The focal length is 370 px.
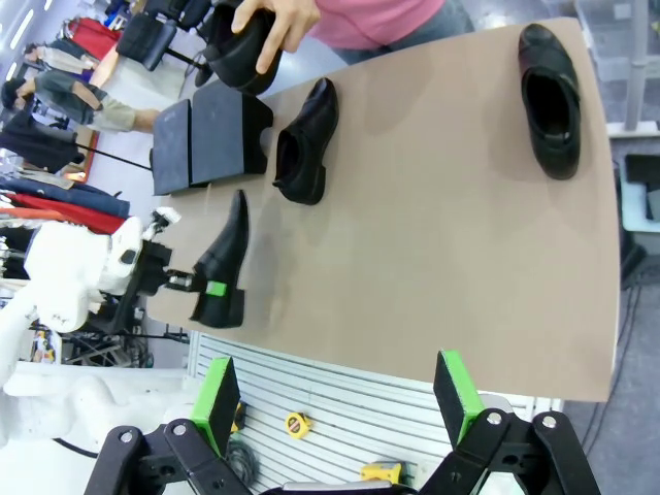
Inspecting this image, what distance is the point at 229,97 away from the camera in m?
0.797

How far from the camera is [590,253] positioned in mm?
416

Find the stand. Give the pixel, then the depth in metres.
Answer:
(211, 135), 0.846 metres

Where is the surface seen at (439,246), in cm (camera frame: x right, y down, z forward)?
(16.6, -1.4, 55.6)

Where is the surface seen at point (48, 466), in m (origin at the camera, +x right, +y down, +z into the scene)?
(-1.170, 0.874, 1.052)

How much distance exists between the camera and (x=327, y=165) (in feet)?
2.370

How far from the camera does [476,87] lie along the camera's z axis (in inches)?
21.65

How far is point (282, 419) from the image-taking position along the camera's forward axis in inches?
34.14

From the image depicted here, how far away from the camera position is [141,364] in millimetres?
3051

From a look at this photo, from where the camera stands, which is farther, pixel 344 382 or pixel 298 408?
pixel 298 408

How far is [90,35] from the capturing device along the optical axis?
322.9 cm

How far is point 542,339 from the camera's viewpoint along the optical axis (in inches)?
17.32

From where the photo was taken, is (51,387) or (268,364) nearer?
(268,364)

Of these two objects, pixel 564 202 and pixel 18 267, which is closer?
pixel 564 202

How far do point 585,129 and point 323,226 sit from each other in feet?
1.590

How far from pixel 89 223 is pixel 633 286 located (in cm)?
240.2

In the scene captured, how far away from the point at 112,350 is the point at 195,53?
9.868 ft

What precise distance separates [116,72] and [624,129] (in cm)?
385.3
